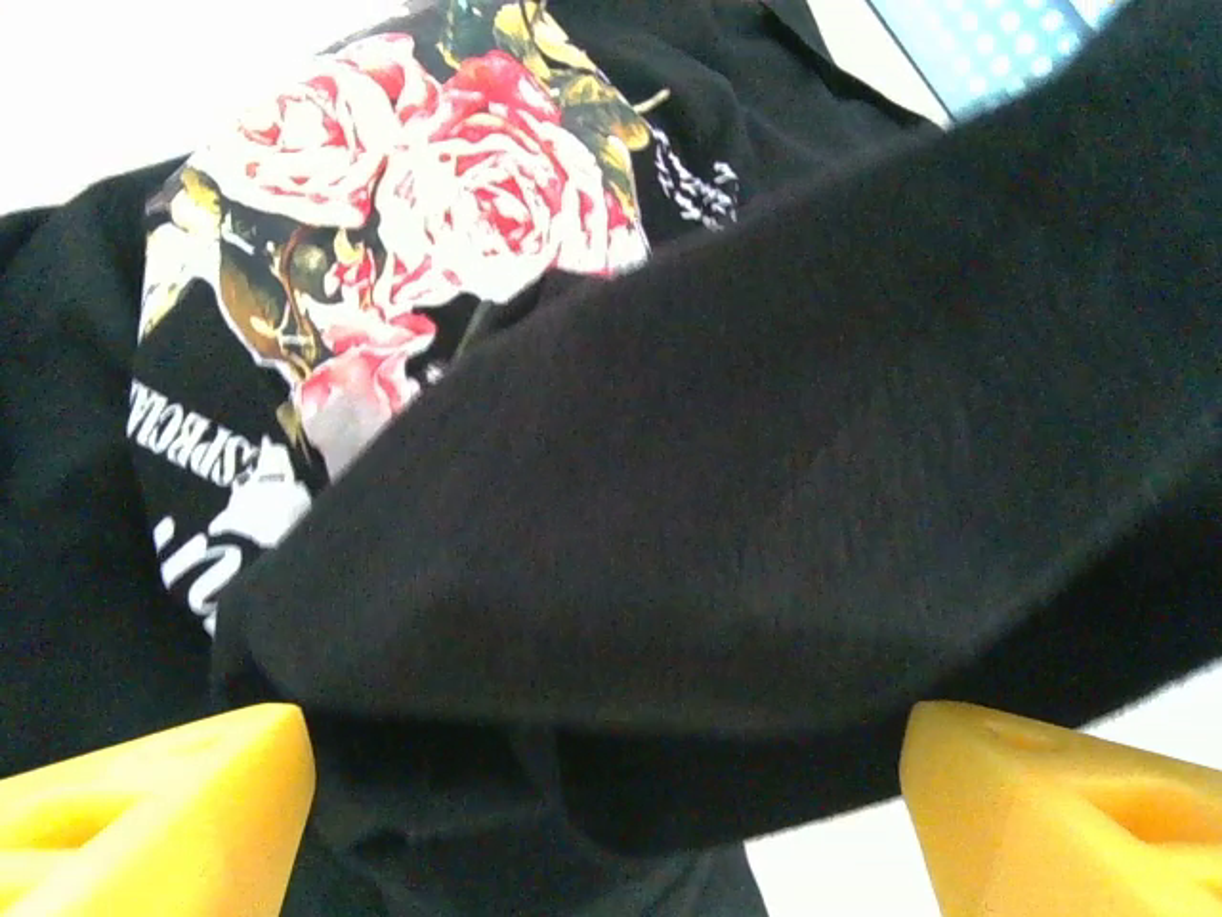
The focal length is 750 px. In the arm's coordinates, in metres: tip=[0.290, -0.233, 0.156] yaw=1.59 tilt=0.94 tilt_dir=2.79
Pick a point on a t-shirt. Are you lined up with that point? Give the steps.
T-shirt: pixel (608, 505)
Going straight down, the gripper lands at: (606, 744)
Error right in the picture ~ -0.009 m
Error up in the picture ~ 0.024 m
Picture right, in the arm's axes = (cos(yaw), sin(yaw)) = (cos(1.59), sin(1.59)) = (-0.019, 1.000)
Picture up, in the arm's axes = (-sin(yaw), cos(yaw)) = (-1.000, -0.019)
Move = error right * picture right + error up * picture up = -0.009 * (-0.019, 1.000) + 0.024 * (-1.000, -0.019) = (-0.024, -0.009) m
New position = tip + move = (0.290, -0.233) + (-0.024, -0.009) = (0.266, -0.242) m
Distance to move = sqrt((-0.024)**2 + (-0.009)**2) = 0.026 m
Lined up (within 0.02 m)? 0.026 >= 0.02, so no
